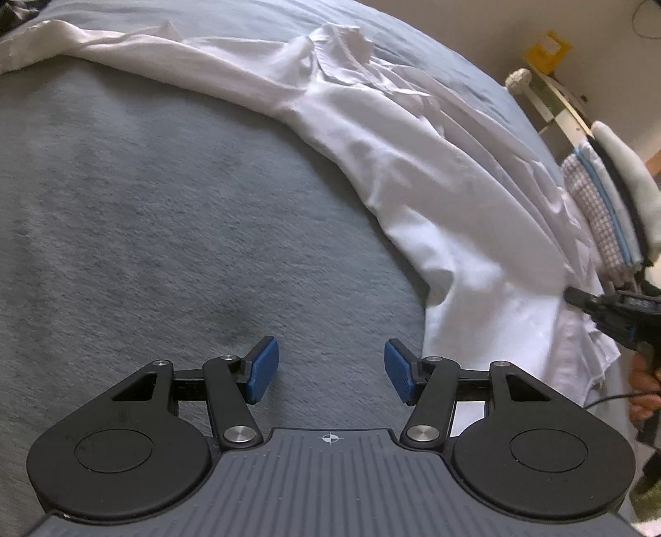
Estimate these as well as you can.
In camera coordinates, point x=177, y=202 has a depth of 171 mm.
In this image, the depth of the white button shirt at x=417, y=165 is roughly 223 mm.
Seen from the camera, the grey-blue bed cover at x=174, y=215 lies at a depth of 167 mm.
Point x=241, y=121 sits 222 mm from the camera.
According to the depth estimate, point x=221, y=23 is 288 mm from the camera.
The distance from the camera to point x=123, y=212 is 152 mm.
